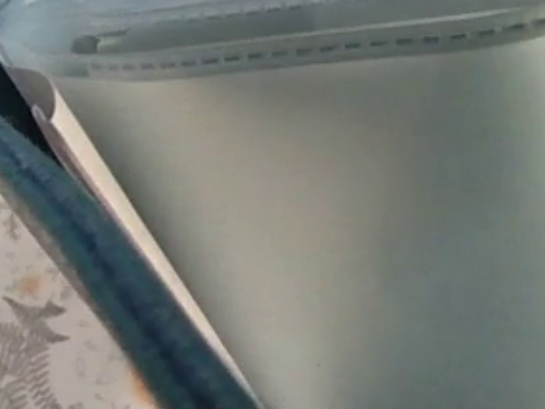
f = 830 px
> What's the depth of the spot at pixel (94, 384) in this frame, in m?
Approx. 0.504 metres.
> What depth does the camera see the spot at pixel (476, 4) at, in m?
Approx. 0.065 metres.
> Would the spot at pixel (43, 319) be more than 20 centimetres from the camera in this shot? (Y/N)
Y.
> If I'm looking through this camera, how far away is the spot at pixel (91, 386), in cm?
Approx. 50.4 centimetres.
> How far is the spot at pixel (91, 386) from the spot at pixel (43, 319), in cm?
Approx. 6.1 centimetres.
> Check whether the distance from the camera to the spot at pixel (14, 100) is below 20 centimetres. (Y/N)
Y.
